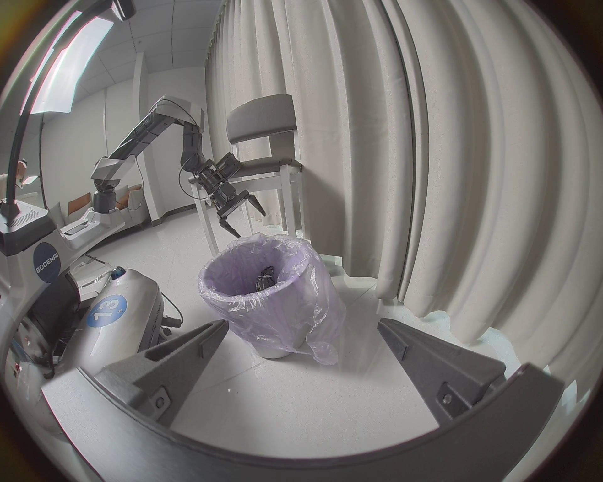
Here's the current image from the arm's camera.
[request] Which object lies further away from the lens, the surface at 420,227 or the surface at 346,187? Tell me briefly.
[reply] The surface at 346,187, I'd say.
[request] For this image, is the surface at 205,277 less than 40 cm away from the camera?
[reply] yes
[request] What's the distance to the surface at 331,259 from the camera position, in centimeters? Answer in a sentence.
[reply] It's roughly 75.0 cm from the lens.
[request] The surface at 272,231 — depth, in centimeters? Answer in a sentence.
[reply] It's 112.9 cm away.
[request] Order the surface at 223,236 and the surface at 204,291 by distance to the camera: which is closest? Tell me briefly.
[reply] Should be the surface at 204,291.
